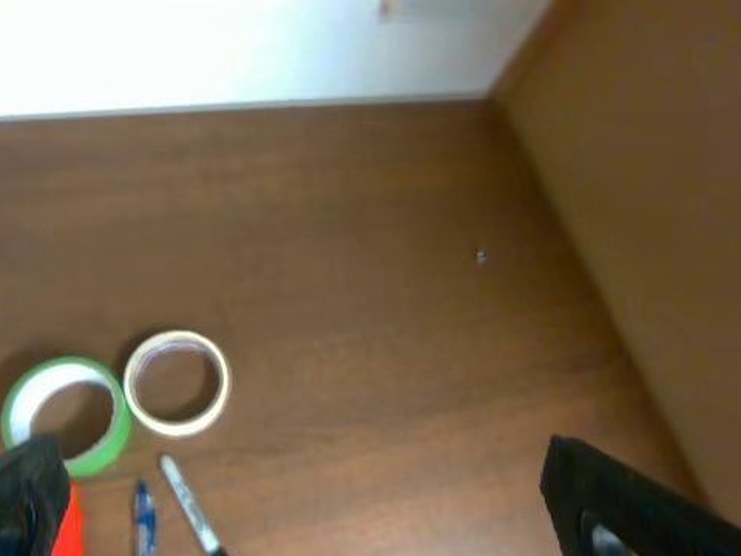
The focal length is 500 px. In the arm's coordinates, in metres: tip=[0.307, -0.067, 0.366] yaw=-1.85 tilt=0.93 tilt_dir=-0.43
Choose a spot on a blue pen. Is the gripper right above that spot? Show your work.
Blue pen: at (144, 499)
Spot straight below the gripper: (220, 523)
Offset right in the picture: about -0.064 m
Offset up in the picture: about 0.017 m
Picture right, in the arm's axes = (cos(yaw), sin(yaw)) = (cos(-1.85), sin(-1.85)) = (-0.276, -0.961)
Picture up, in the arm's axes = (-sin(yaw), cos(yaw)) = (0.961, -0.276)
Move = offset right * picture right + offset up * picture up = -0.064 * (-0.276, -0.961) + 0.017 * (0.961, -0.276) = (0.034, 0.057) m
Target = tip + move = (0.307, -0.067) + (0.034, 0.057) = (0.341, -0.010) m
Distance to move = sqrt(0.034^2 + 0.057^2) = 0.066 m
Lined up (within 0.02 m)? 0.066 >= 0.02, so no
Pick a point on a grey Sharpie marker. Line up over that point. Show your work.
Grey Sharpie marker: at (184, 494)
Spot straight below the gripper: (220, 523)
Offset right in the picture: about -0.032 m
Offset up in the picture: about 0.021 m
Picture right, in the arm's axes = (cos(yaw), sin(yaw)) = (cos(-1.85), sin(-1.85)) = (-0.276, -0.961)
Picture up, in the arm's axes = (-sin(yaw), cos(yaw)) = (0.961, -0.276)
Move = offset right * picture right + offset up * picture up = -0.032 * (-0.276, -0.961) + 0.021 * (0.961, -0.276) = (0.029, 0.025) m
Target = tip + move = (0.307, -0.067) + (0.029, 0.025) = (0.336, -0.042) m
Distance to move = sqrt(0.029^2 + 0.025^2) = 0.038 m
Lined up already (within 0.02 m)? 0.038 >= 0.02, so no
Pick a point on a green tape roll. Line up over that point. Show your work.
Green tape roll: at (64, 371)
Spot straight below the gripper: (220, 523)
Offset right in the picture: about -0.140 m
Offset up in the picture: about 0.111 m
Picture right, in the arm's axes = (cos(yaw), sin(yaw)) = (cos(-1.85), sin(-1.85)) = (-0.276, -0.961)
Picture up, in the arm's axes = (-sin(yaw), cos(yaw)) = (0.961, -0.276)
Move = offset right * picture right + offset up * picture up = -0.140 * (-0.276, -0.961) + 0.111 * (0.961, -0.276) = (0.145, 0.104) m
Target = tip + move = (0.307, -0.067) + (0.145, 0.104) = (0.452, 0.037) m
Distance to move = sqrt(0.145^2 + 0.104^2) = 0.178 m
Lined up already (within 0.02 m)? 0.178 >= 0.02, so no
